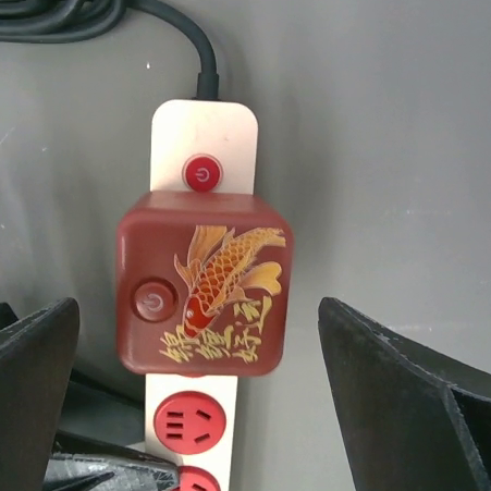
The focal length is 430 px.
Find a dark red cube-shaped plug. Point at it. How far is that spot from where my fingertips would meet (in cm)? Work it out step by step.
Where the fingertips would meet: pixel (198, 306), depth ≈ 14.9 cm
Dark red cube-shaped plug: pixel (205, 258), depth ≈ 13.4 cm
Forward = object depth - fingertip depth = 13.4 - 14.9 = -1.5 cm
Right of the fingertips ≈ 0.3 cm
Down from the fingertips ≈ -1.7 cm
Total distance = √(forward² + right² + down²) = √((-1.5)² + 0.3² + (-1.7)²) = 2.3 cm
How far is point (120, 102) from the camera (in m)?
0.22
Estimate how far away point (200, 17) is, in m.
0.20
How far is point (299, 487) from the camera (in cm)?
25.2
